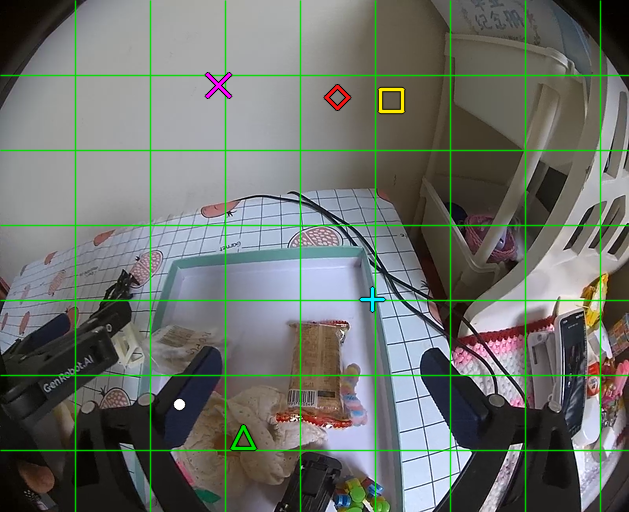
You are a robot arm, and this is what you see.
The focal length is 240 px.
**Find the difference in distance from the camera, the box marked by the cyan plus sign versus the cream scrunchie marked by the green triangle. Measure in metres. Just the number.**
0.100

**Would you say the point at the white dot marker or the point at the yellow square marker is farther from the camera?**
point at the yellow square marker

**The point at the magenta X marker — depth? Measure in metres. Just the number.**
0.244

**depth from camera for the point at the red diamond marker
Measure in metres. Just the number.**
0.284

